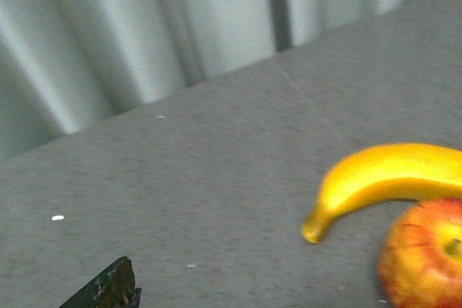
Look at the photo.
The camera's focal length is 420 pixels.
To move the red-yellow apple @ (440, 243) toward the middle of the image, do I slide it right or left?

Left

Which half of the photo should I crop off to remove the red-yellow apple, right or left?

Right

